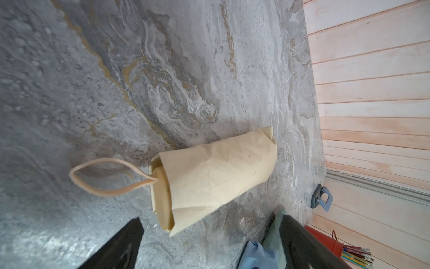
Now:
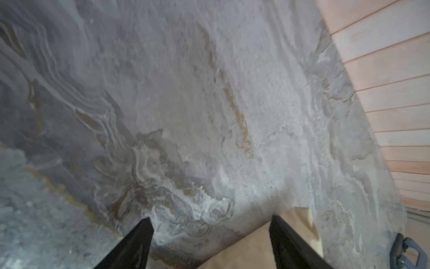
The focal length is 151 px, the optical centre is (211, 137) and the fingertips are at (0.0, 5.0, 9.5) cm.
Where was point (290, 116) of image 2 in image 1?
[265, 57]
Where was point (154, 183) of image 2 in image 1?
[159, 65]
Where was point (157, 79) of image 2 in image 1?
out of view
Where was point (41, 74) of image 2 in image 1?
out of view
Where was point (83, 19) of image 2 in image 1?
out of view
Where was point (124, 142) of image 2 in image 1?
[136, 12]
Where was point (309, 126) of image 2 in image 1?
[277, 73]
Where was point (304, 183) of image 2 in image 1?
[268, 119]
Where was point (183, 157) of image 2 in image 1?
[184, 52]
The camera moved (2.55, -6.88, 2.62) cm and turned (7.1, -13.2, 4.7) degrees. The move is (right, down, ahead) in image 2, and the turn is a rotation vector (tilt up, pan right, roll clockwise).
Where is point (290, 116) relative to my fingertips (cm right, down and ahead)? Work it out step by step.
Match in image 1: (265, 57)
Lens distortion: small, but non-square pixels can throw off triangulation
Depth: about 19.0 cm
Right of the camera: about 10.0 cm
Down from the camera: about -2.5 cm
From the fingertips = (right, down, depth) - fingertips = (10.0, -2.5, 19.0) - (0.0, 5.0, 9.5) = (10.0, -7.5, 9.5) cm
Would the fingertips close on that exact spot? no
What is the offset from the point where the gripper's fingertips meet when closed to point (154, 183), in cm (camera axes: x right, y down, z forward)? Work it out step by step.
Match in image 1: (159, 65)
Lens distortion: small, but non-square pixels can throw off triangulation
Depth: about 11.1 cm
Right of the camera: about -4.1 cm
Down from the camera: about 3.2 cm
From the fingertips = (right, down, depth) - fingertips = (-4.1, 3.2, 11.1) - (0.0, 5.0, 9.5) = (-4.1, -1.8, 1.6) cm
Would the fingertips close on that exact spot? no
